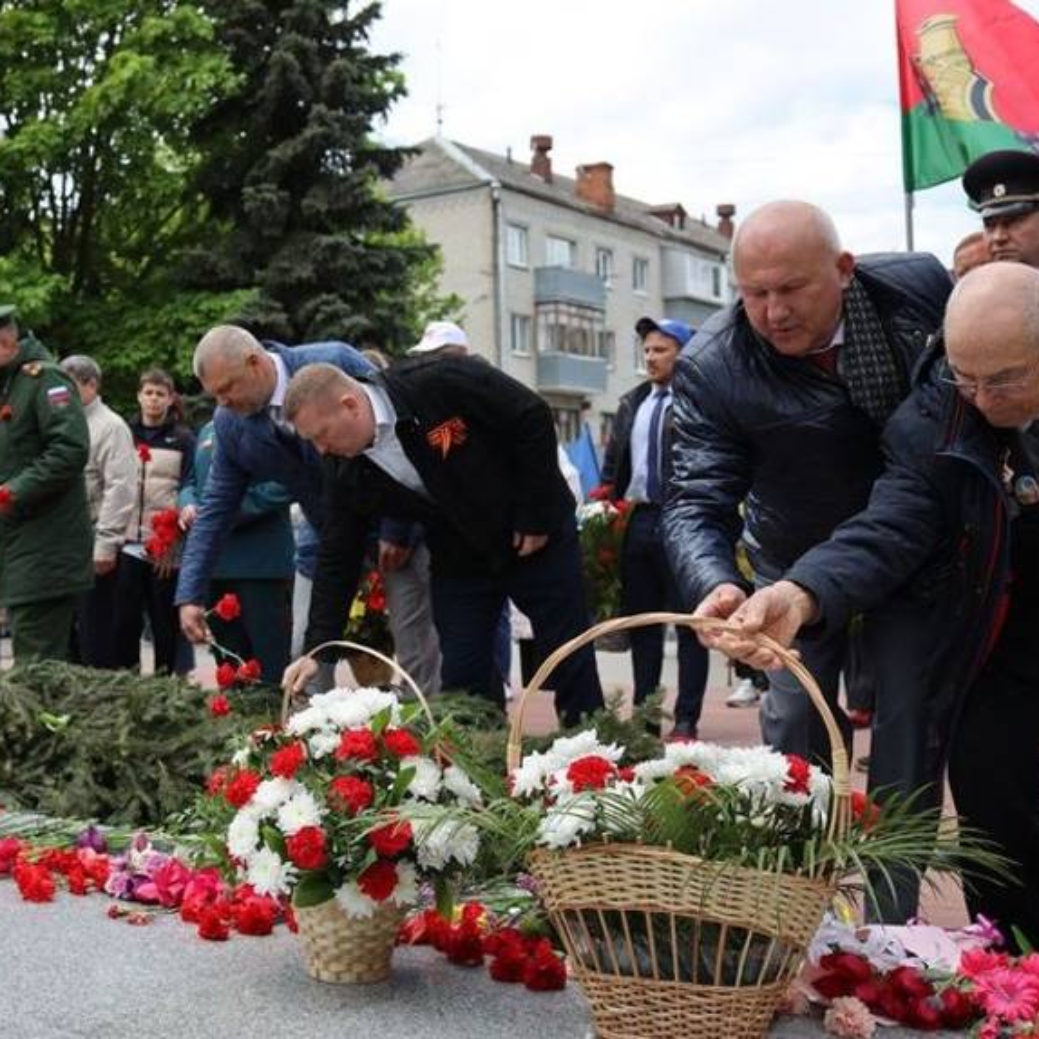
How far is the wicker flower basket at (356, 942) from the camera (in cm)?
331.5
